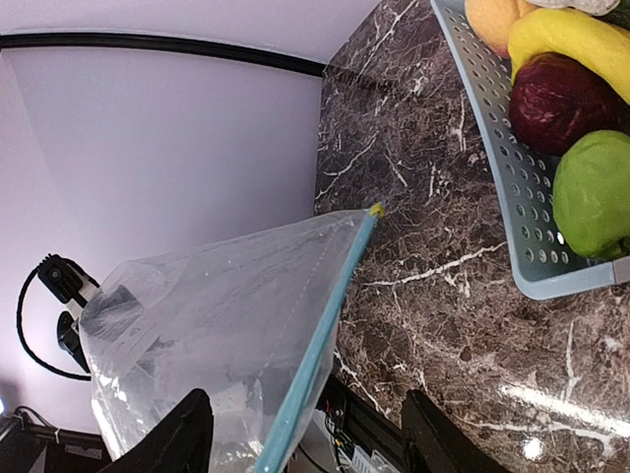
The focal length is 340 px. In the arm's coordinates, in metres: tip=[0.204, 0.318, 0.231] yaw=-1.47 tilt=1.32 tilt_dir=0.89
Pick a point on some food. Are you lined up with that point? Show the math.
Food: pixel (592, 182)
Where the gripper would land if lowered vertically: (604, 341)
Gap right in the picture ≈ 0.039 m (as if seen from straight overhead; perspective puts the point's pixel left of the landing spot)
Gap up in the picture ≈ 0.088 m
Picture right, in the arm's axes = (cos(yaw), sin(yaw)) = (cos(-1.47), sin(-1.47)) = (0.101, -0.995)
Picture up, in the arm's axes = (-sin(yaw), cos(yaw)) = (0.995, 0.101)
Move = gap right · picture right + gap up · picture up = 0.039 · (0.101, -0.995) + 0.088 · (0.995, 0.101) = (0.091, -0.030) m
Goal = tip + move = (0.204, 0.318) + (0.091, -0.030) = (0.295, 0.288) m
Distance to move = √(0.091² + (-0.030)²) = 0.096 m
Lined up (within 0.02 m)? 0.096 ≥ 0.02, so no
